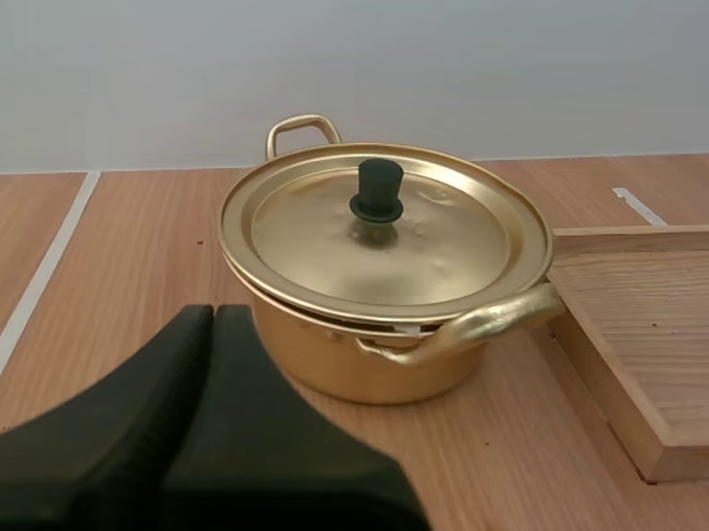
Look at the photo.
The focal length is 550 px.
If the camera swivels sideways, in which direction, right or left, is the gold lid lost before it is ever centred?
[1] right [2] left
2

Suppose a robot drags the gold lid a little to the right. Relative to the image, is that toward the centre or away from the centre?
[1] away from the centre [2] toward the centre
1

